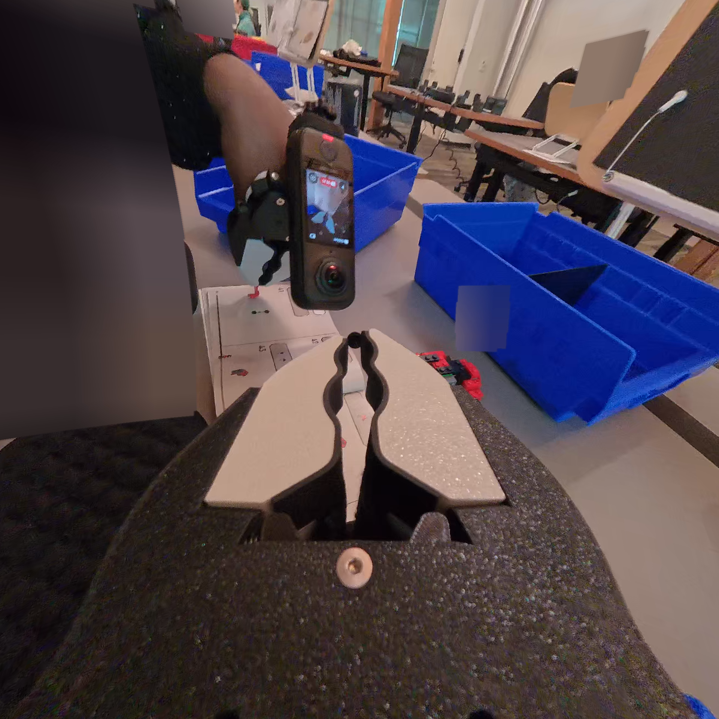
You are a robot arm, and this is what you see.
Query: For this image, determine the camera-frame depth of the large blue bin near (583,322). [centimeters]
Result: ~23.5 cm
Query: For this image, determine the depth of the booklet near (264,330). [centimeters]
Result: ~31.8 cm
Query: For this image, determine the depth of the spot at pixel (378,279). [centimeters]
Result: ~42.9 cm
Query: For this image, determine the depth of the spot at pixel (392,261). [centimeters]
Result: ~47.3 cm
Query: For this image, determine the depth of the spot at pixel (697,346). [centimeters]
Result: ~32.5 cm
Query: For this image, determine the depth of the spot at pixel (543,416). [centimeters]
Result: ~30.1 cm
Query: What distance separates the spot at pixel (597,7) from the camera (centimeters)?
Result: ~356.4 cm
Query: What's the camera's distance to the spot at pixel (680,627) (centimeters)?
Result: ~19.3 cm
